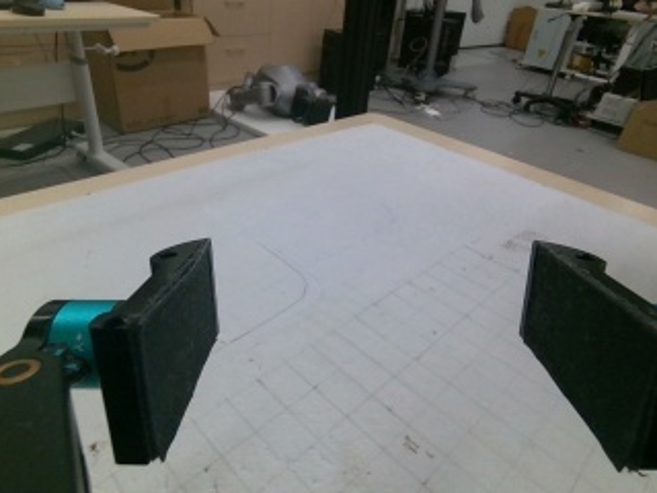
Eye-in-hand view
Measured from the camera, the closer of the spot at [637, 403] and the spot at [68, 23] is the spot at [637, 403].
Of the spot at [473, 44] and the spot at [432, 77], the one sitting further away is the spot at [473, 44].
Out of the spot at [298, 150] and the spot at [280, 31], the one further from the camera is the spot at [280, 31].
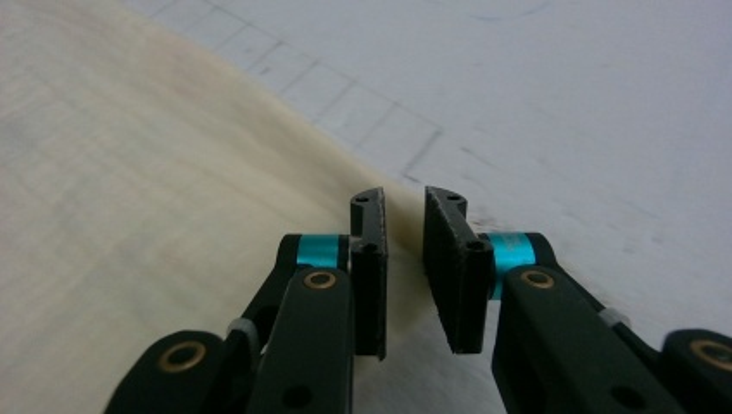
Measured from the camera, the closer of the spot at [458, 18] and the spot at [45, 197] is the spot at [45, 197].
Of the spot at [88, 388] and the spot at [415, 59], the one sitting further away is the spot at [415, 59].
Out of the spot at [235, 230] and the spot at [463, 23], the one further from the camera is the spot at [463, 23].
